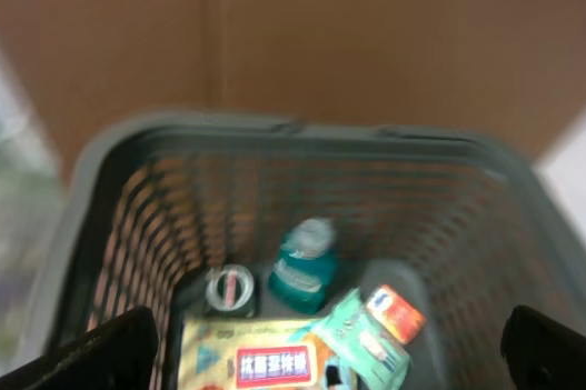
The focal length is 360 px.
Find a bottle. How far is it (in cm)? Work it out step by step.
Position in the image: (306, 265)
Endpoints: (279, 253), (334, 272)
Span in pixels = √((334 - 279)² + (272 - 253)²) = 58 px
Real span ≈ 7.4 cm
Depth = focal length × real span / span in pixels = 360 × 7.4 / 58 = 45.9 cm
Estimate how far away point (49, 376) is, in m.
0.061
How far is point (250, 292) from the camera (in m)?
0.467
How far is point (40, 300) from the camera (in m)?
0.221
